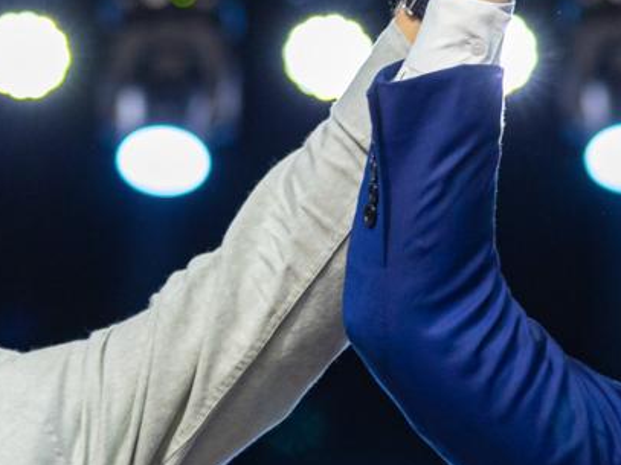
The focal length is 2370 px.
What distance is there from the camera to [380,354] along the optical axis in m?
2.26

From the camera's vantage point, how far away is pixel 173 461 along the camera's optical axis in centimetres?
252

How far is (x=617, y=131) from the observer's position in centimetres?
498

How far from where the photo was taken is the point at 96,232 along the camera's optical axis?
226 inches

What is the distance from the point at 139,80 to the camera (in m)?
4.93

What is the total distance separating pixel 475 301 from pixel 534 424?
0.14m

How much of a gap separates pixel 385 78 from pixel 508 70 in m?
2.60

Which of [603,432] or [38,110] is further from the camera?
[38,110]

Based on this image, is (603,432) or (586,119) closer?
(603,432)

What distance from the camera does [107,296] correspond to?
577cm

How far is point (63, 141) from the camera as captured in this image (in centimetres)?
564

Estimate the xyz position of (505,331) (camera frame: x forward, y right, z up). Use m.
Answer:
(2.27, 0.19, -0.09)

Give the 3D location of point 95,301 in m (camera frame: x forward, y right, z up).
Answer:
(5.77, -0.52, -0.17)

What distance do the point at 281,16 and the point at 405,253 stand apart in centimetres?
290

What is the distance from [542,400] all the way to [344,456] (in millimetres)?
3625

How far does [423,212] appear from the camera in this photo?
7.33 feet

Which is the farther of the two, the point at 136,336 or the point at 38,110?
the point at 38,110

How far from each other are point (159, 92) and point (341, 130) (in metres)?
2.46

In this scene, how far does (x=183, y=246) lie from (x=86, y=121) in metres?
0.38

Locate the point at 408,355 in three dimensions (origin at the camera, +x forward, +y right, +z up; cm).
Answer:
(224, 9, -12)

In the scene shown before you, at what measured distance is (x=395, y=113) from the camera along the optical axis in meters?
2.26
